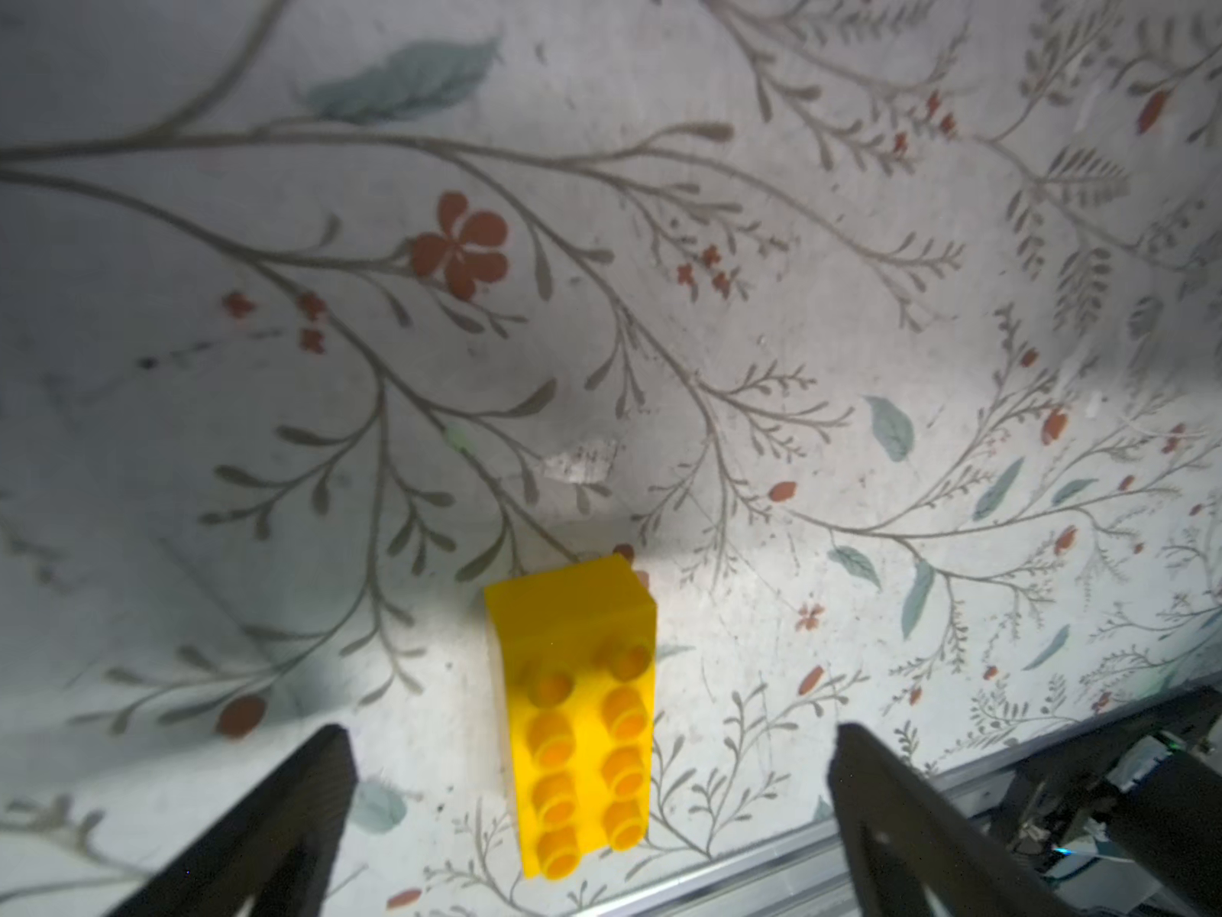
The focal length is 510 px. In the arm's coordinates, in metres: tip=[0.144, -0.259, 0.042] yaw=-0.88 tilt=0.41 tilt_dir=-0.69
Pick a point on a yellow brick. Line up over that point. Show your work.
Yellow brick: pixel (577, 716)
Going straight down, the gripper lands at: (574, 724)
Offset right in the picture ~ 0.001 m
Offset up in the picture ~ 0.000 m
Picture right, in the arm's axes = (cos(yaw), sin(yaw)) = (cos(-0.88), sin(-0.88)) = (0.637, -0.771)
Picture up, in the arm's axes = (-sin(yaw), cos(yaw)) = (0.771, 0.637)
Move = offset right * picture right + offset up * picture up = 0.001 * (0.637, -0.771) + 0.000 * (0.771, 0.637) = (0.001, -0.001) m
Goal = tip + move = (0.144, -0.259) + (0.001, -0.001) = (0.145, -0.260) m
Distance to move = sqrt(0.001**2 + (-0.001)**2) = 0.001 m
Lined up before the move (within 0.02 m)? 0.001 < 0.02, so yes
